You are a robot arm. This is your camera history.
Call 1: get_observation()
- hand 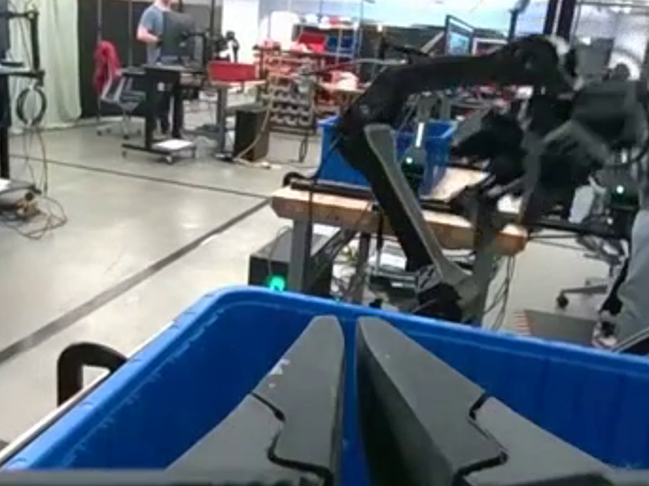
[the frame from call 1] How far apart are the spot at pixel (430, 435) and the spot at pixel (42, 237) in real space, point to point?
424 cm.
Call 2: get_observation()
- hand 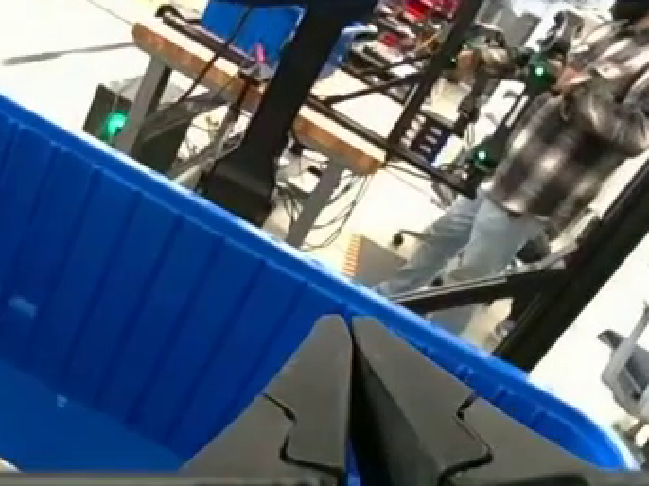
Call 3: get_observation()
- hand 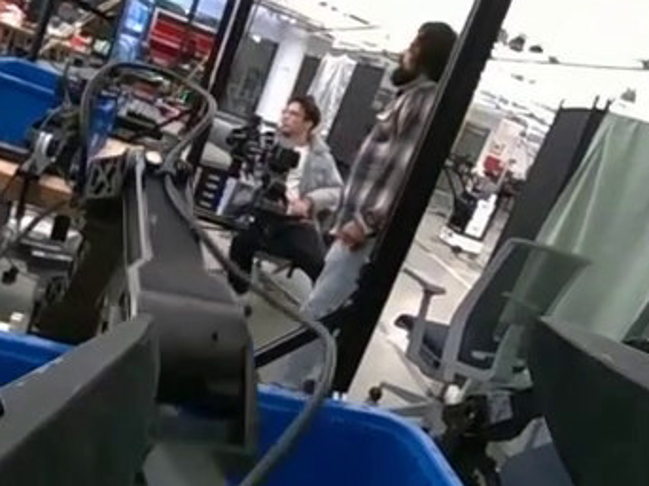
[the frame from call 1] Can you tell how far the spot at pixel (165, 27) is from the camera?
586 cm.
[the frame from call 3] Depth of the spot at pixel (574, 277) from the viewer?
256 cm.
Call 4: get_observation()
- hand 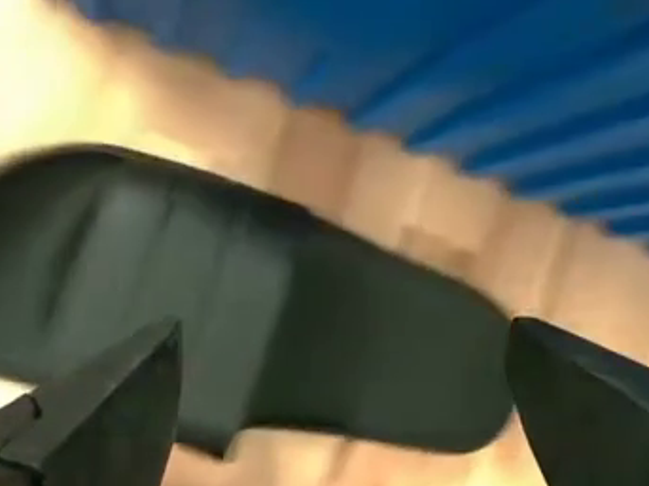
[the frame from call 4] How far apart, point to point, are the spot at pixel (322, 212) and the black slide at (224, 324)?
10 cm.
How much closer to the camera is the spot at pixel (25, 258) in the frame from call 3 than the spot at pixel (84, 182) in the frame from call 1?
265 cm.
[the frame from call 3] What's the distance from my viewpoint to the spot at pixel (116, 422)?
8 cm.
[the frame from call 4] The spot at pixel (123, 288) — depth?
21 cm.
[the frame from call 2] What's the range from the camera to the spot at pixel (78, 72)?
345 cm.
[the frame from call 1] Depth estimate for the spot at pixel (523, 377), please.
56 cm.
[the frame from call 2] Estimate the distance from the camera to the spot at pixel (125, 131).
181 cm.
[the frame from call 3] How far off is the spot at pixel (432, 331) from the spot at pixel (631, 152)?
114 cm.
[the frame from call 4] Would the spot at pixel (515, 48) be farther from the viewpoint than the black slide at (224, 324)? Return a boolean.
False
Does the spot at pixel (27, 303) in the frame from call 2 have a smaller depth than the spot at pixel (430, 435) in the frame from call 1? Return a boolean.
False
